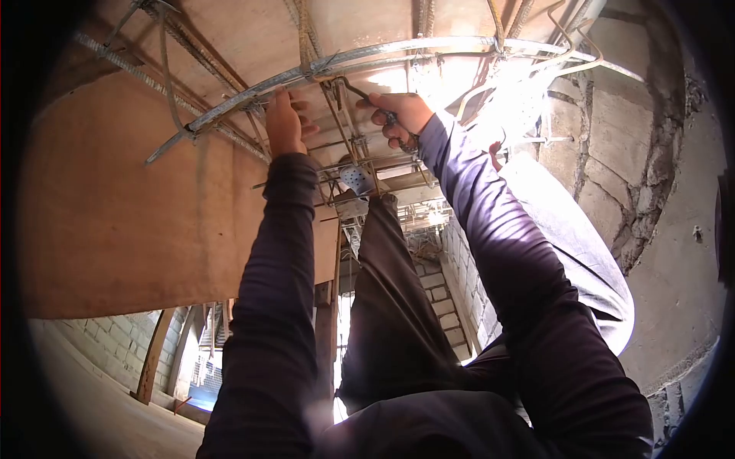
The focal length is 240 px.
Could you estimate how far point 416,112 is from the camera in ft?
0.913

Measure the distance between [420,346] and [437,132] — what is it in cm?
38.3

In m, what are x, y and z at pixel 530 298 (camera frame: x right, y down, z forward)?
(0.169, 0.074, 0.207)

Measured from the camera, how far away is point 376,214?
82.4 cm

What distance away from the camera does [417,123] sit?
282 millimetres

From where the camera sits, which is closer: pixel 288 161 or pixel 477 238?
pixel 477 238

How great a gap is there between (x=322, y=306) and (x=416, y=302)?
589 millimetres

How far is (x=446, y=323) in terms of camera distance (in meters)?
2.422

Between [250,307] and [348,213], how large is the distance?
33.12 inches

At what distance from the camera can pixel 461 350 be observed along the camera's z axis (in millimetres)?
1990

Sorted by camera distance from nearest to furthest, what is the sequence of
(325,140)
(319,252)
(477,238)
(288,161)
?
(477,238) < (288,161) < (325,140) < (319,252)

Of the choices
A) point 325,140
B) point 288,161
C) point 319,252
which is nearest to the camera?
point 288,161

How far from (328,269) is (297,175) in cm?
86.9

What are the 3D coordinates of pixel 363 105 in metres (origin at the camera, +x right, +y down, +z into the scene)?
(-0.019, -0.200, 0.337)

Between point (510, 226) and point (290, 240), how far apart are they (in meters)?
0.264

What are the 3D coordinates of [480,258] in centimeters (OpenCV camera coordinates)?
(13.3, 3.5, 27.4)

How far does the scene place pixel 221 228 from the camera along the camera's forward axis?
0.409 meters

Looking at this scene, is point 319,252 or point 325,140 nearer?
point 325,140

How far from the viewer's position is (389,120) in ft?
1.044

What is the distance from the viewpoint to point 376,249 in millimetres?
679

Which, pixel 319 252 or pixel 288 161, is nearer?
pixel 288 161

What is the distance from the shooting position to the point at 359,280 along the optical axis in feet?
1.966

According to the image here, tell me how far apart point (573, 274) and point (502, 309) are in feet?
0.416
